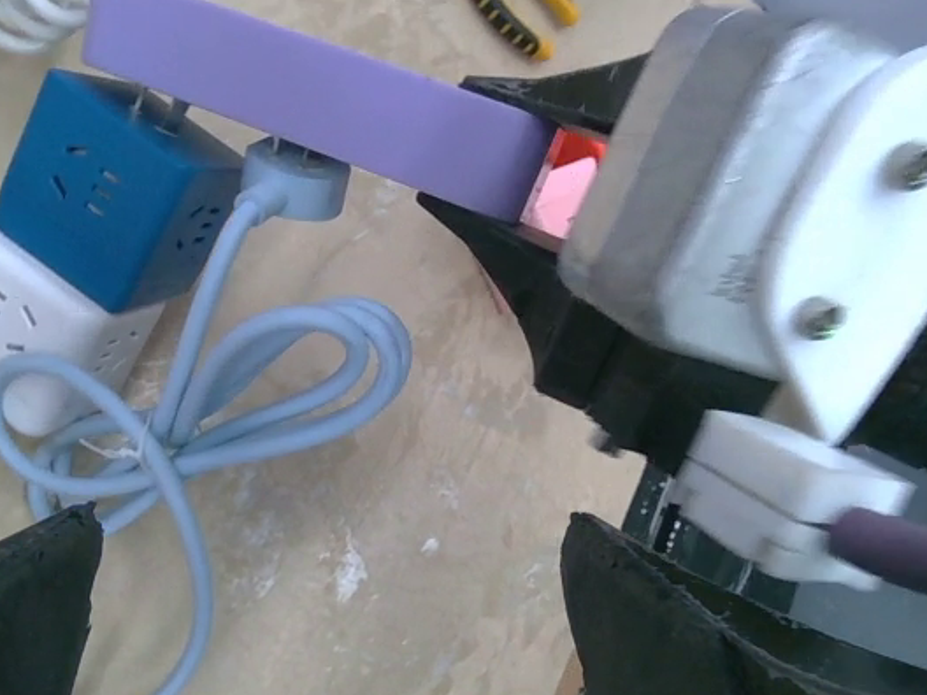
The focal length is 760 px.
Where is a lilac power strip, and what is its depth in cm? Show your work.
Position in the image: (445, 141)
Endpoints: (294, 140), (329, 45)
Span in pixels = √((329 − 294)² + (140 − 45)²) = 101 px
Actual span ≈ 2.8 cm
Depth = focal length × actual span ÷ span in pixels = 760 × 2.8 ÷ 101 = 21.1 cm
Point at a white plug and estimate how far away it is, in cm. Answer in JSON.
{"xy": [16, 309], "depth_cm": 25.8}
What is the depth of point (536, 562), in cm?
42.0
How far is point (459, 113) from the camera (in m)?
0.21
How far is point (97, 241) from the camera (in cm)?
25.3
